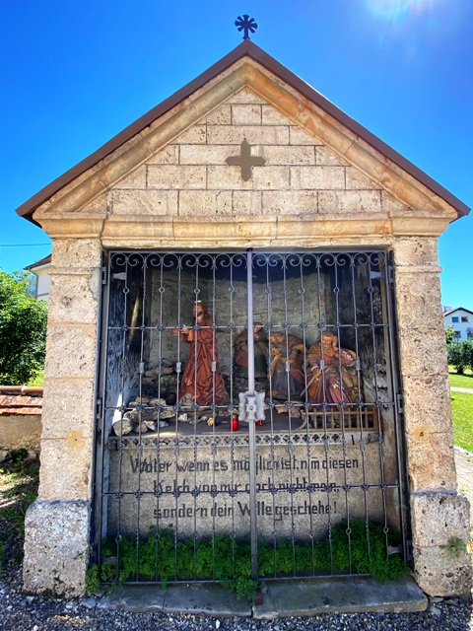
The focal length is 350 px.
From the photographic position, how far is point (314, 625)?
2.57m

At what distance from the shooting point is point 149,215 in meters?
3.18

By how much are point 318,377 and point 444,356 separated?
4.06ft

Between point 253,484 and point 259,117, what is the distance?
11.3ft

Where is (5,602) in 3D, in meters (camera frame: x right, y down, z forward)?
(-1.80, 2.23, 2.71)

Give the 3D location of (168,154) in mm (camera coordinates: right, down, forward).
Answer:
(-643, -1534, 3316)

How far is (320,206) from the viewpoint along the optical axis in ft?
10.8

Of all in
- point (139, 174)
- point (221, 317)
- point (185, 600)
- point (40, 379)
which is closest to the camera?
point (185, 600)

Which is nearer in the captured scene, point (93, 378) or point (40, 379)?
point (93, 378)

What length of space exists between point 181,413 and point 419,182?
135 inches

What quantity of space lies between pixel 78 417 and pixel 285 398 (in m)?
2.65

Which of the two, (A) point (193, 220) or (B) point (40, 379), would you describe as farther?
(B) point (40, 379)

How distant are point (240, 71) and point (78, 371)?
125 inches

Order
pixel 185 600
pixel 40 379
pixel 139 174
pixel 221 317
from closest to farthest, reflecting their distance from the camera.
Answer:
pixel 185 600 < pixel 139 174 < pixel 221 317 < pixel 40 379

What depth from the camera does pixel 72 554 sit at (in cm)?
283

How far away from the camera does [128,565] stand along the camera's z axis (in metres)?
2.97

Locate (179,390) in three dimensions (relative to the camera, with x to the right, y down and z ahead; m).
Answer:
(-0.72, 0.95, 4.41)

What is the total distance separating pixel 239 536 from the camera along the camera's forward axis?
3371mm

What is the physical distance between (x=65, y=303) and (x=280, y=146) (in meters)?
2.48

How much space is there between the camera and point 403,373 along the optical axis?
3.12 meters

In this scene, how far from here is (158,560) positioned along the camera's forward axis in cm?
306

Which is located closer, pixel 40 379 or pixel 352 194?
pixel 352 194

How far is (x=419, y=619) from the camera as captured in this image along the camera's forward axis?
8.70ft
